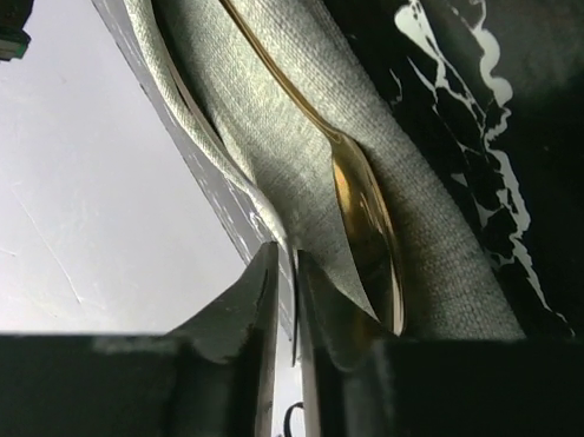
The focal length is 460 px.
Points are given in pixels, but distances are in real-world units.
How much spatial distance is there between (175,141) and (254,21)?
0.54m

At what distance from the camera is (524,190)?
0.276ft

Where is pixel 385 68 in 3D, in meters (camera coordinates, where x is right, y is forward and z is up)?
(0.021, 0.102, 0.033)

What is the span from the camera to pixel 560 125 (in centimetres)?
6.9

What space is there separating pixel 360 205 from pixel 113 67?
64.8cm

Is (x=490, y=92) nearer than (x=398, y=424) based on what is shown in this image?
No

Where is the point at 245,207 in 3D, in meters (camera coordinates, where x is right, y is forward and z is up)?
(-0.037, 0.372, 0.009)

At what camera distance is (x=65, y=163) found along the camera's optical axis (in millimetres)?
629

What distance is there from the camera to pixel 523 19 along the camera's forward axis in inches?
2.57

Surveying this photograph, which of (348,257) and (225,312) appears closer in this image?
(225,312)

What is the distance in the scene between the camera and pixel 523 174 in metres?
0.08

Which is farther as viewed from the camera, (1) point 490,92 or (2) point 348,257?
(2) point 348,257

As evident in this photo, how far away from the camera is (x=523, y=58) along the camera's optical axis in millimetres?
69

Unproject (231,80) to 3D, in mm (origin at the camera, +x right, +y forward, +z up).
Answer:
(-18, 134, 41)

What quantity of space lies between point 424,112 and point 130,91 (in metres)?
0.63

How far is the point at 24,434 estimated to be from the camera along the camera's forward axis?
3.1 cm

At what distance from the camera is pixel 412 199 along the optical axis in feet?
0.29

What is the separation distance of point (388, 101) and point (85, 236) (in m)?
0.60

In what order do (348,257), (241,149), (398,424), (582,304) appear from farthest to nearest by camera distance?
1. (241,149)
2. (348,257)
3. (582,304)
4. (398,424)

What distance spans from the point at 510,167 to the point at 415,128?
0.03 metres

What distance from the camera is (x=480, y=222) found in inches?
3.99

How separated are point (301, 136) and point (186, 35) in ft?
0.17

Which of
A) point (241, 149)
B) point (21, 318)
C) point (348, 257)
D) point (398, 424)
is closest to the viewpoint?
point (398, 424)
